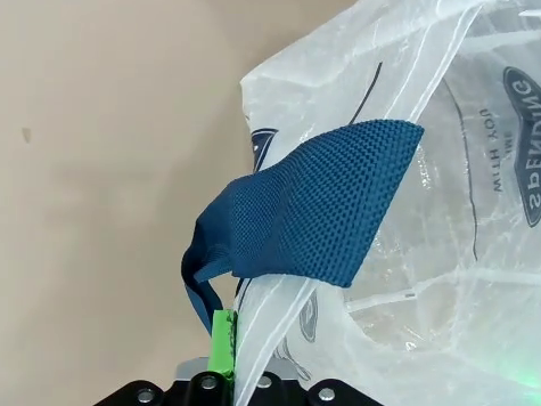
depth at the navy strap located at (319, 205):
3.8 in.
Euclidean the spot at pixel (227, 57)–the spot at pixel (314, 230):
11.7 in.
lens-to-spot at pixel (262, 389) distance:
3.8 in.
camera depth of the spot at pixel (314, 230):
3.8 in.
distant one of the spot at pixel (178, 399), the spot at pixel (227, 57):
The spot at pixel (227, 57).
